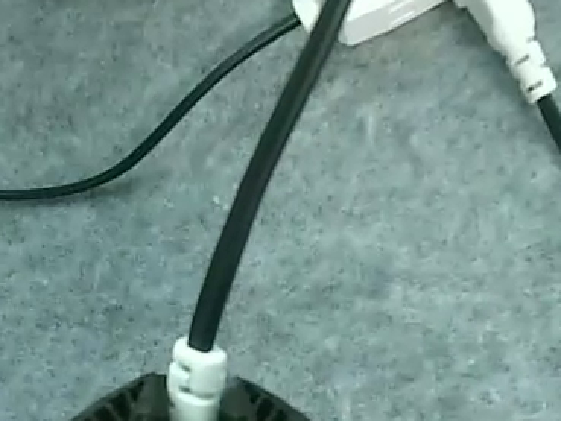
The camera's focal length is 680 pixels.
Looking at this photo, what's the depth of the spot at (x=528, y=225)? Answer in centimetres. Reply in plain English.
The spot at (x=528, y=225) is at a depth of 18.5 centimeters.
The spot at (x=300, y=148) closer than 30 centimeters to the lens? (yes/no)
yes
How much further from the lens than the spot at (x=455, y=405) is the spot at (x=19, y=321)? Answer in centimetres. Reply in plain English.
Along the optical axis, the spot at (x=19, y=321) is offset behind the spot at (x=455, y=405) by 3.6 centimeters.
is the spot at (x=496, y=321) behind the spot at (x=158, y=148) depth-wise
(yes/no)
no
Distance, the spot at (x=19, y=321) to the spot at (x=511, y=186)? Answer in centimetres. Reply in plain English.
Taking depth into account, the spot at (x=19, y=321) and the spot at (x=511, y=186) are 15.6 centimeters apart.
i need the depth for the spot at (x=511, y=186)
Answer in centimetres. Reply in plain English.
The spot at (x=511, y=186) sits 18.7 centimeters from the camera.
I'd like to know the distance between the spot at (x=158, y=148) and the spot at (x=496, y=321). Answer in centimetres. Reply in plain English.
The distance separating the spot at (x=158, y=148) and the spot at (x=496, y=321) is roughly 11.1 centimeters.
